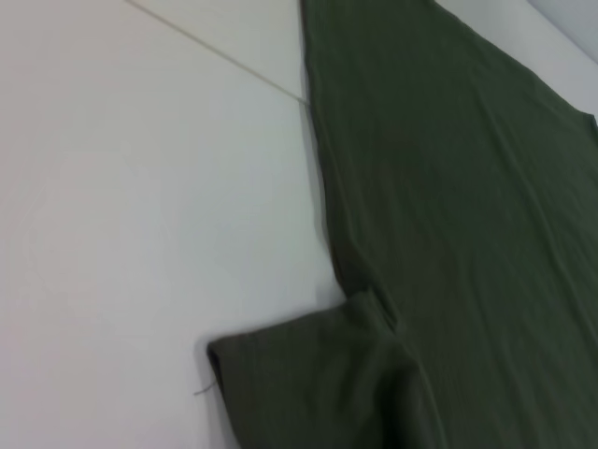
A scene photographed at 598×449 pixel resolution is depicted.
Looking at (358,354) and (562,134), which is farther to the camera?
(562,134)

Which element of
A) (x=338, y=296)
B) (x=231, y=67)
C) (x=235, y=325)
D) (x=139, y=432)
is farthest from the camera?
(x=231, y=67)

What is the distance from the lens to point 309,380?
0.814 ft

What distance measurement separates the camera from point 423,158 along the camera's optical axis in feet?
1.38

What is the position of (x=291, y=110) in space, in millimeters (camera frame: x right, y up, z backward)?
(0, 73, -352)

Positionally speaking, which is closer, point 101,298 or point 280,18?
point 101,298

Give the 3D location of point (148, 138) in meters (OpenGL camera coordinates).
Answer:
(-0.067, 0.041, -0.264)

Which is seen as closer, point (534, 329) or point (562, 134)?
point (534, 329)

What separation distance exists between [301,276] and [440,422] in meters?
0.10

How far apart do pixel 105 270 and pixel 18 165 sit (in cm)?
5.2

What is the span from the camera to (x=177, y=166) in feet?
0.87

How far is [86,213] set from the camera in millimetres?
223

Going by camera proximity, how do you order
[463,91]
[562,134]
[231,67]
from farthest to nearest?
[562,134], [463,91], [231,67]

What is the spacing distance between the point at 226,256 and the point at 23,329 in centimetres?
9.3

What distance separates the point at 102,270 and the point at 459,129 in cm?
36.0

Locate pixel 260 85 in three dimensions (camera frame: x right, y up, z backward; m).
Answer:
(-0.020, 0.086, -0.345)

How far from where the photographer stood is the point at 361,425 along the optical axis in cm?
25.2

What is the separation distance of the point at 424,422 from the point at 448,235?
6.03 inches

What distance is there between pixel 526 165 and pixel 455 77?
0.11 meters

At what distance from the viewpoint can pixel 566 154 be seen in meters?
0.62

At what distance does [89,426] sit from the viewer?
18.3 cm

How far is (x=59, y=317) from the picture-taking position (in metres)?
0.20

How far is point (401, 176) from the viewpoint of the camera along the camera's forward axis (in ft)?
1.27
